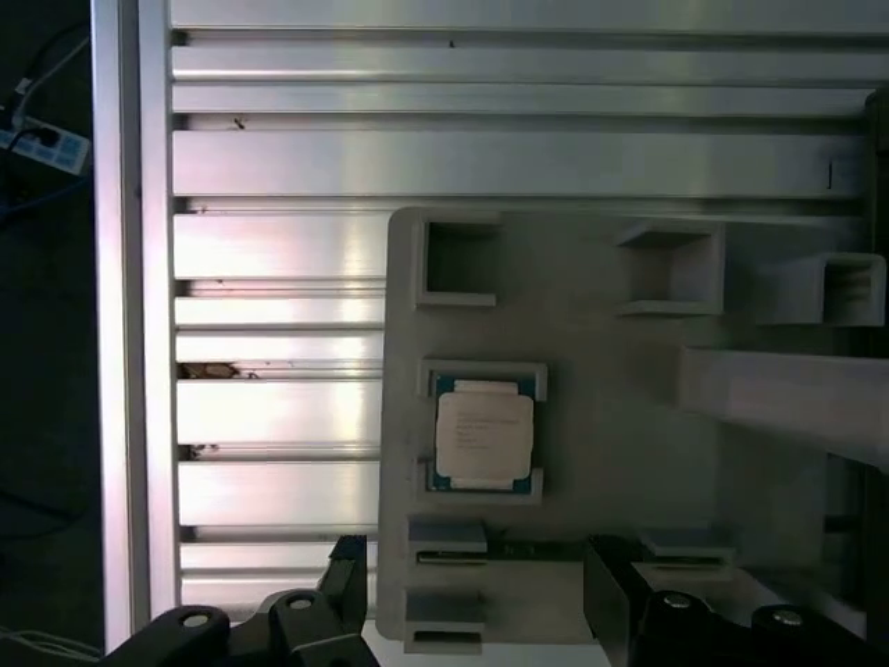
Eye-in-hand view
how wide would u say the cpu @ (484, 434) is
(in millimetres) No need to be exact. Digits only. 43
